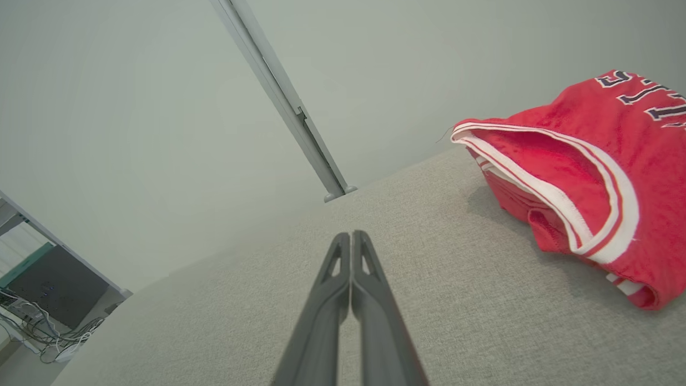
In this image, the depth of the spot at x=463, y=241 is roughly 26.7 centimeters.
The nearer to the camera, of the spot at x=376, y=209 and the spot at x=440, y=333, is the spot at x=440, y=333.
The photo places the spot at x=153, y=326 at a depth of 42.1 centimeters.
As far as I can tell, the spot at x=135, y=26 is 66.1 centimeters from the camera.
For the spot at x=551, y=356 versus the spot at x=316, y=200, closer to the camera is the spot at x=551, y=356.
